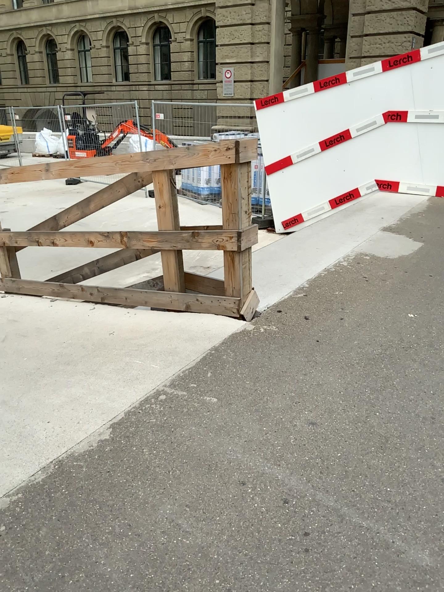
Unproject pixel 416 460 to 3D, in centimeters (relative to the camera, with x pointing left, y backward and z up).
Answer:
(-79, -200, -67)

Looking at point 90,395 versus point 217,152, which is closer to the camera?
point 90,395

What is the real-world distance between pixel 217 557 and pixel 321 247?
11.1 ft

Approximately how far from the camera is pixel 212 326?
3.10 meters

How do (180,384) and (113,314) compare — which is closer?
(180,384)

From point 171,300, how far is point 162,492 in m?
1.73

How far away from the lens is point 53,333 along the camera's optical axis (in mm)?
3311

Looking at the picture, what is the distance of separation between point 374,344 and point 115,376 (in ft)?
4.88

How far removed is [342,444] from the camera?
6.83ft

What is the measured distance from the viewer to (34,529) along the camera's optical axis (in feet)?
5.47

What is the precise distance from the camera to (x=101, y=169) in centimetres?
342

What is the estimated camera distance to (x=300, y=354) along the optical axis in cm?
277

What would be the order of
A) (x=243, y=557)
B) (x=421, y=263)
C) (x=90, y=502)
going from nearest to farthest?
(x=243, y=557) → (x=90, y=502) → (x=421, y=263)

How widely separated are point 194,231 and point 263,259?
1.23 m

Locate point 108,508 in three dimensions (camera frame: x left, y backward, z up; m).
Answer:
(0.41, -1.75, -0.76)

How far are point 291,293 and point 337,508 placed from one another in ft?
6.36

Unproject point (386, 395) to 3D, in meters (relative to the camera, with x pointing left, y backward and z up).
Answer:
(-0.80, -2.41, -0.50)

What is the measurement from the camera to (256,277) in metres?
3.82

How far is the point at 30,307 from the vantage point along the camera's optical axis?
397 cm

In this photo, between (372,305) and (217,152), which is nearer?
(217,152)

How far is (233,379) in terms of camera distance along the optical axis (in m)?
2.53

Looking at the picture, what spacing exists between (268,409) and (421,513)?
78 cm

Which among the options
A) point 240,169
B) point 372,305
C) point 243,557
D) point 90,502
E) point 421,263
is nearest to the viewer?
point 243,557
